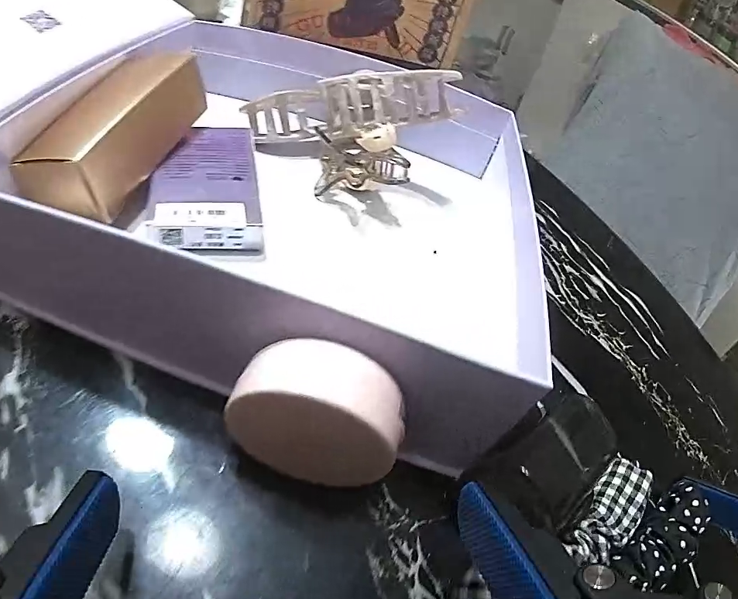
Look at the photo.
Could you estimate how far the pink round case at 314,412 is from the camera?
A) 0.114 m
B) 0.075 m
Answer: A)
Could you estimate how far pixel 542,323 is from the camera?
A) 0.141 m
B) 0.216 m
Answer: A)
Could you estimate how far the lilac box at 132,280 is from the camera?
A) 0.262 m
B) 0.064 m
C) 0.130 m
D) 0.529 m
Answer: C)
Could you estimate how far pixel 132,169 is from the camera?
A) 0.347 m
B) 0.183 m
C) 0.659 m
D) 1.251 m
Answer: B)
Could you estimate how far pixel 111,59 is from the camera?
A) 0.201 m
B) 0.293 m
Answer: A)
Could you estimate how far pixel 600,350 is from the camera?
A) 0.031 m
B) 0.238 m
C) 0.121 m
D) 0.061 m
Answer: B)
